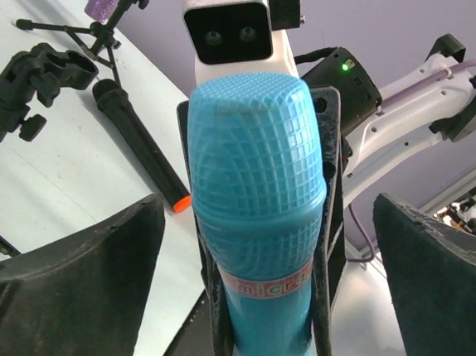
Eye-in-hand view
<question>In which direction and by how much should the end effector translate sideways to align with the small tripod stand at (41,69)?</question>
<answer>From here, 155 mm to the left.</answer>
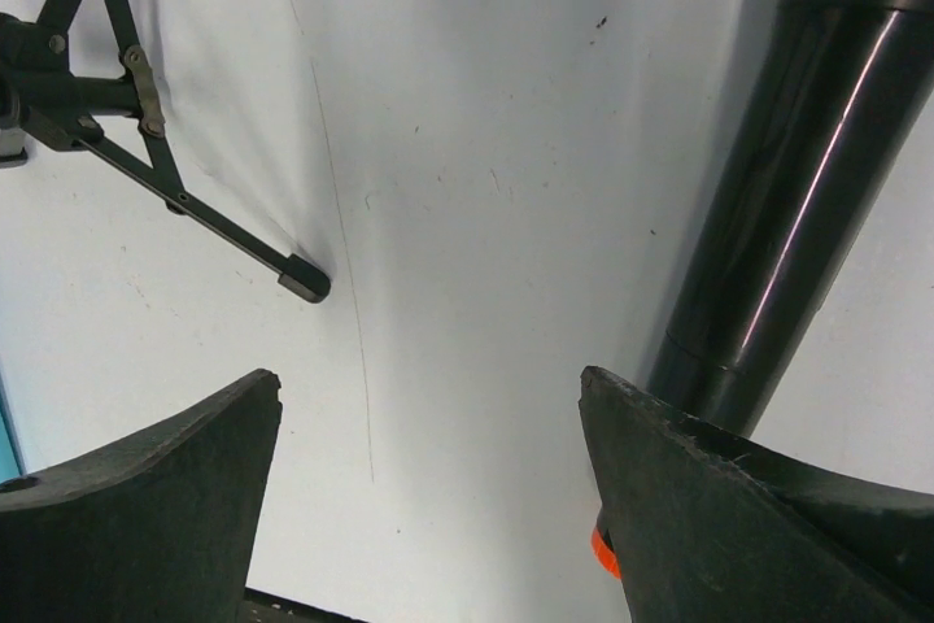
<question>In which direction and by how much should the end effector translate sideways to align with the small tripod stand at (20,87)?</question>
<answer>From here, 134 mm to the left.</answer>
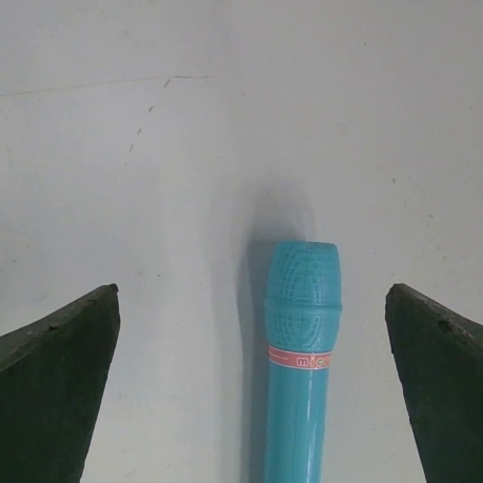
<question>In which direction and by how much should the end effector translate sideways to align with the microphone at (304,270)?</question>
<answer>From here, 28 mm to the right.</answer>
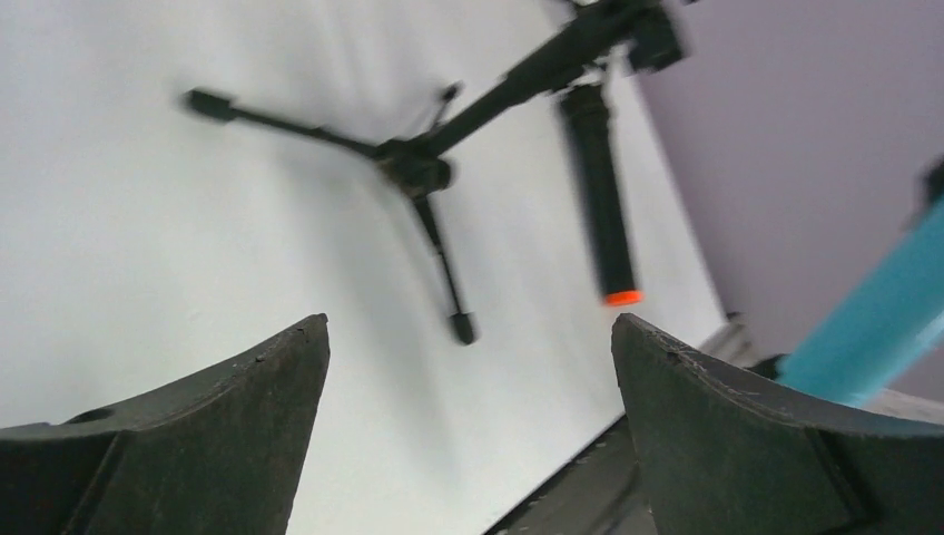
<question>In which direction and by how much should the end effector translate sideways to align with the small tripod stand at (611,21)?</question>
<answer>From here, 59 mm to the right.</answer>
